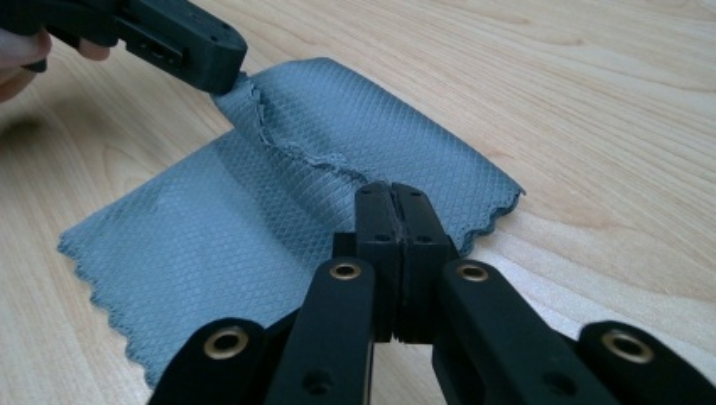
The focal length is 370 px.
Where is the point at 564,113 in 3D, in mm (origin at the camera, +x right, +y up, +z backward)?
(99, 42, -174)

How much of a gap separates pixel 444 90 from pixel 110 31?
0.147m

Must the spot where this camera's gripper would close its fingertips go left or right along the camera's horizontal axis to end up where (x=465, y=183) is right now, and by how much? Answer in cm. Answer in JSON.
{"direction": "right", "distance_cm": 2.8}

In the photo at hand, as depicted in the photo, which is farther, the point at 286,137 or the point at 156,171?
the point at 156,171

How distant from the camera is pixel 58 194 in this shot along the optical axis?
17.5 centimetres

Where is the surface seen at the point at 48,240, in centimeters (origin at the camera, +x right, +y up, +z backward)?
(-13.7, -1.7, -16.1)

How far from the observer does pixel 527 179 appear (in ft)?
0.508

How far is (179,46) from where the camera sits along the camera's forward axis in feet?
0.444

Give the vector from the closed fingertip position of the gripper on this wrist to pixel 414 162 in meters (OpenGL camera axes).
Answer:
(0.011, 0.020, -0.015)

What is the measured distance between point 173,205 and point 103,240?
0.031 m

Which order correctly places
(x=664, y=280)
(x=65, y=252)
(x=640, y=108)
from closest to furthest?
(x=664, y=280), (x=65, y=252), (x=640, y=108)

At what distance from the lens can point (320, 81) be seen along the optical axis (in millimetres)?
159

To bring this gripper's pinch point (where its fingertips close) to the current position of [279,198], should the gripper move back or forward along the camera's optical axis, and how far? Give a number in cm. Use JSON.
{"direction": "forward", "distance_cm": 3.1}

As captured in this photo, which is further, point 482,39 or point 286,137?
point 482,39

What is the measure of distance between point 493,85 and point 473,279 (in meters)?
0.149

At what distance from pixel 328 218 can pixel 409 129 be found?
49mm

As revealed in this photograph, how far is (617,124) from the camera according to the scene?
16.7cm

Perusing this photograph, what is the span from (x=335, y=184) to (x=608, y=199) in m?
0.112

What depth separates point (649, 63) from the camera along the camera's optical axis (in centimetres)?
18.8

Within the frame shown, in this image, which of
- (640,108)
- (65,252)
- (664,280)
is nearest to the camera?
(664,280)

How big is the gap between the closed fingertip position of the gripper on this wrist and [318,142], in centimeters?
4.3

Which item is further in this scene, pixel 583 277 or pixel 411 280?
pixel 583 277

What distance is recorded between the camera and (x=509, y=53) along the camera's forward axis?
0.202 meters

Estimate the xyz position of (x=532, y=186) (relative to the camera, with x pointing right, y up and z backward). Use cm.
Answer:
(7.3, 0.7, -15.3)

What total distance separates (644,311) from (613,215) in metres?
0.038

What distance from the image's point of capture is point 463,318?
6.2 centimetres

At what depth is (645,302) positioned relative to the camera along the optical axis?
0.123m
